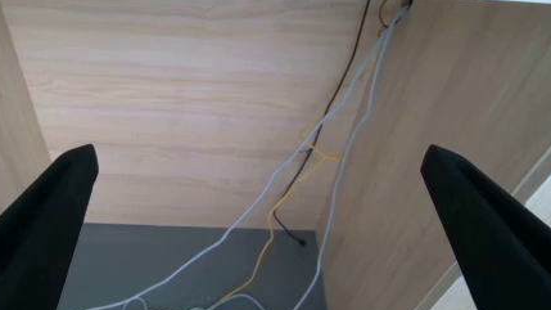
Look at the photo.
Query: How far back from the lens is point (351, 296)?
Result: Close to 939 millimeters.
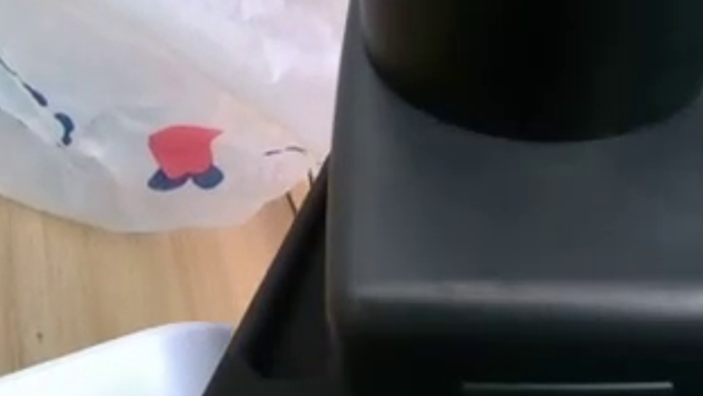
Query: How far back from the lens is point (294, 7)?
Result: Close to 163 millimeters.
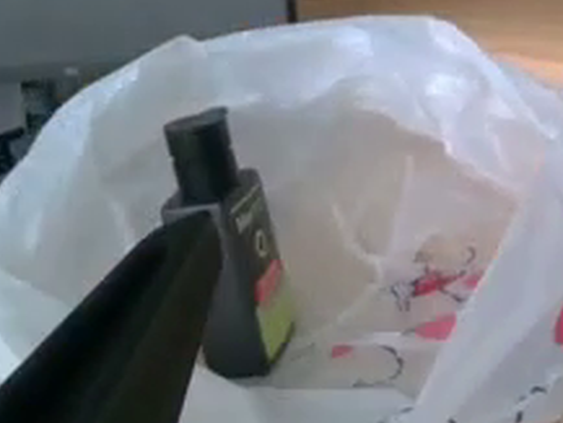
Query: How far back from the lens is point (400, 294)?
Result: Close to 519 millimeters.
